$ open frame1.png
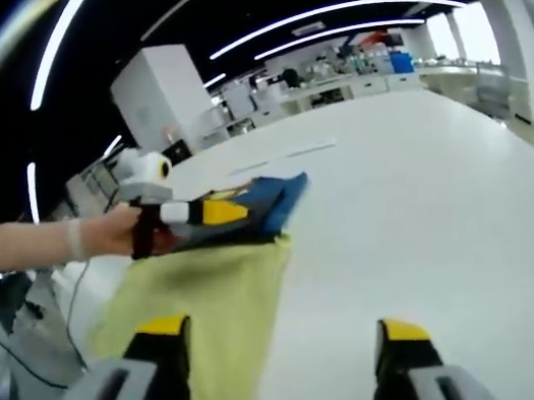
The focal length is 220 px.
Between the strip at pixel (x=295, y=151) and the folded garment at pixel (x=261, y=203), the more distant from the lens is the strip.
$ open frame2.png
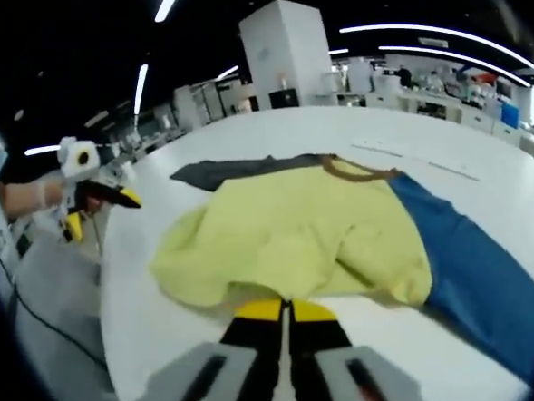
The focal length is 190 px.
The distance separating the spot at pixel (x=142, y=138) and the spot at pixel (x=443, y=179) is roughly 605.2 centimeters.
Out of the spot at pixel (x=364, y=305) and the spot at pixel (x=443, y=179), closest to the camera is the spot at pixel (x=364, y=305).
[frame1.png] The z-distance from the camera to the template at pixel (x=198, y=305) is 21.4 centimeters.
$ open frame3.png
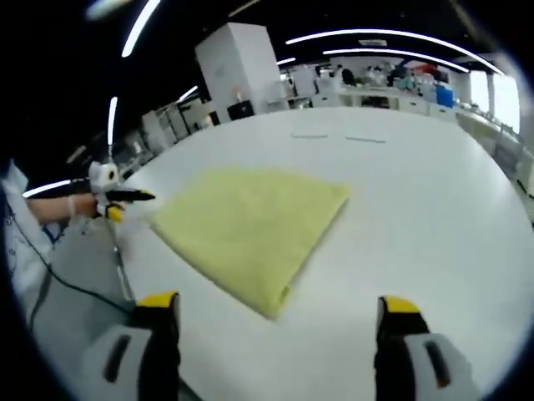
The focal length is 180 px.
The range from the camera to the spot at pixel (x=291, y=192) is 28.0 centimeters.
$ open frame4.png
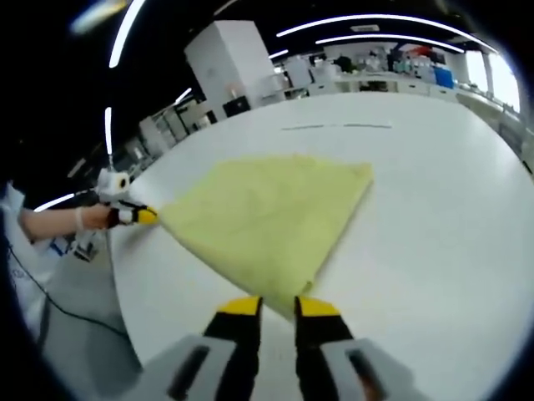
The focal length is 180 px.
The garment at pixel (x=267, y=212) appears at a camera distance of 21.3 centimeters.
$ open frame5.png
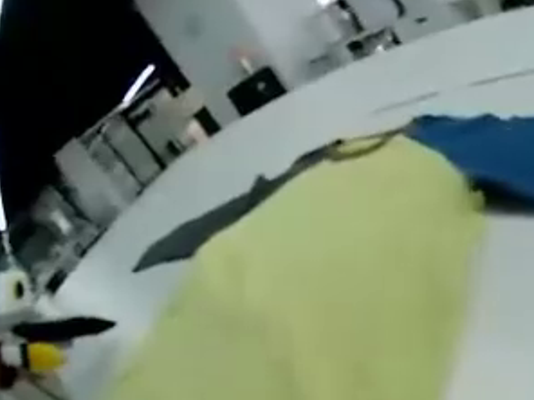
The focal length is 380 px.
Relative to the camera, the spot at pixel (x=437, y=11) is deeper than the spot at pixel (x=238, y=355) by 175.7 centimeters.
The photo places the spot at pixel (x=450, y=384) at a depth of 14.7 centimeters.
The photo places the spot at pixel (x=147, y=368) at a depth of 35.5 centimeters.
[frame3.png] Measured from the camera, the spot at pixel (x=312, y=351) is 11.0 centimeters away.
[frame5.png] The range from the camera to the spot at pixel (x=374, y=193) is 34.2 centimeters.
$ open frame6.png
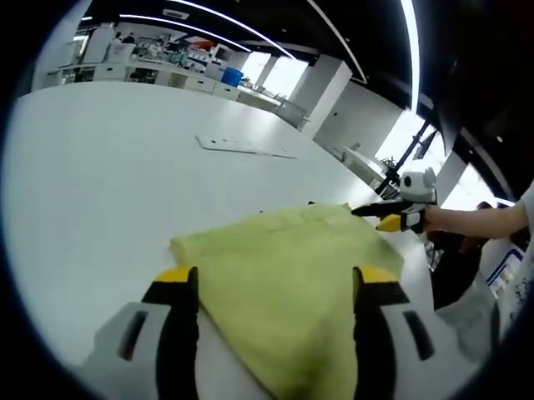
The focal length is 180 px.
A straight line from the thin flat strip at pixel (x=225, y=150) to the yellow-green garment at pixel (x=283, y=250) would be 22.8 centimeters long.
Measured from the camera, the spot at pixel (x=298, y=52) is 452.7 centimeters away.
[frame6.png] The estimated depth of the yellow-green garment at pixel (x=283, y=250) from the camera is 18.8 centimeters.
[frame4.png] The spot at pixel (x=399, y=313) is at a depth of 9.0 centimeters.
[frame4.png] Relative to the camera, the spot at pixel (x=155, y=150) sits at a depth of 454.5 centimeters.
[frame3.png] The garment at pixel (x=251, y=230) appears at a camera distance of 23.6 centimeters.
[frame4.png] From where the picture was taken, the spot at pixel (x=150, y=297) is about 17.9 centimeters away.
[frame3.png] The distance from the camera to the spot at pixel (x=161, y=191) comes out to 49.5 centimeters.
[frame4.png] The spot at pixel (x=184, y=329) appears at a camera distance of 13.4 centimeters.
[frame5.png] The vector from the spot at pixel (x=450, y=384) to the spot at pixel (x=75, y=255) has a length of 563.6 centimeters.
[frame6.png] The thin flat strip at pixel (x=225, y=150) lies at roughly 32.6 centimeters from the camera.
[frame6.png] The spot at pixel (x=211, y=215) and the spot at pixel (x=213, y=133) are 24.9 centimeters apart.
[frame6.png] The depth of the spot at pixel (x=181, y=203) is 17.3 centimeters.
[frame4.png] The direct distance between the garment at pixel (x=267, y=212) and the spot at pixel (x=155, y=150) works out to 623.7 centimeters.
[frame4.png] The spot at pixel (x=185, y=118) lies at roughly 486.6 centimeters from the camera.
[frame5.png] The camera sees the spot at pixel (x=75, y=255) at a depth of 495.2 centimeters.
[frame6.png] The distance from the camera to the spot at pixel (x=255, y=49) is 564.2 centimeters.
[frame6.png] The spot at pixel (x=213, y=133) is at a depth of 36.2 centimeters.
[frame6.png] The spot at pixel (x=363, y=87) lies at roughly 412.1 centimeters from the camera.
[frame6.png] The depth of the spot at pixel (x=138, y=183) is 15.7 centimeters.
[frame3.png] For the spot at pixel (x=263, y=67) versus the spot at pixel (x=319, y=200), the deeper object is the spot at pixel (x=263, y=67).
